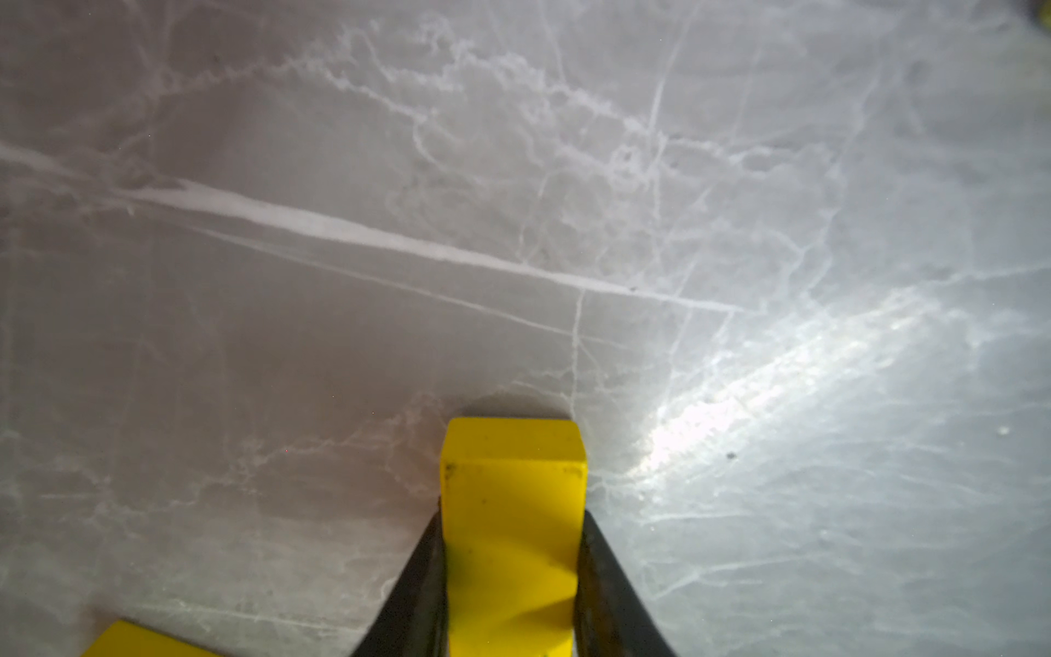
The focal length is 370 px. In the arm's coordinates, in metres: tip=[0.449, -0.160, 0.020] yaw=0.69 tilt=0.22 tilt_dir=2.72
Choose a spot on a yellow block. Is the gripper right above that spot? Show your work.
Yellow block: at (511, 483)
Spot straight below the gripper: (514, 531)
Error right in the image ≈ 0.000 m
Error up in the image ≈ 0.022 m
Image right, in the arm's axes = (cos(yaw), sin(yaw)) = (cos(0.69), sin(0.69)) = (0.771, 0.637)
Image up, in the arm's axes = (-sin(yaw), cos(yaw)) = (-0.637, 0.771)
Move = error right * image right + error up * image up = 0.000 * (0.771, 0.637) + 0.022 * (-0.637, 0.771) = (-0.014, 0.017) m
Target = tip + move = (0.449, -0.160) + (-0.014, 0.017) = (0.435, -0.143) m
Length of the move = sqrt((-0.014)^2 + 0.017^2) = 0.022 m
Lined up (within 0.02 m)? 0.022 >= 0.02, so no
